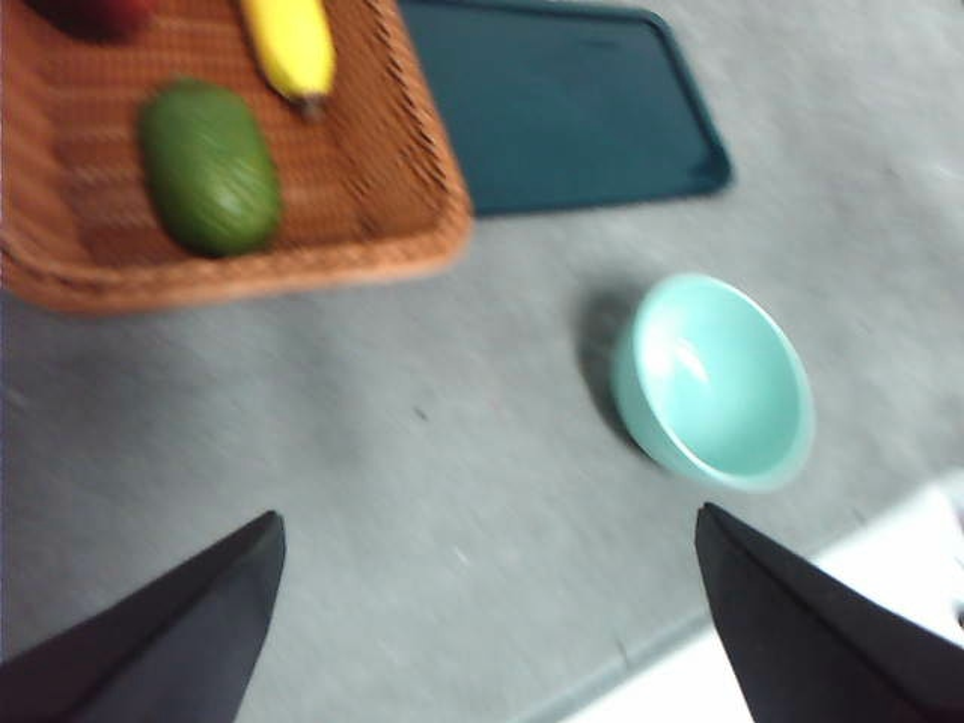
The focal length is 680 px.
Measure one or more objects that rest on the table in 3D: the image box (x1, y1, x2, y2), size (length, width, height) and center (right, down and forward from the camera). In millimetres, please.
1. mint green cup: [612, 274, 815, 493]; [122, 121, 56]; [125, 18, 402] mm

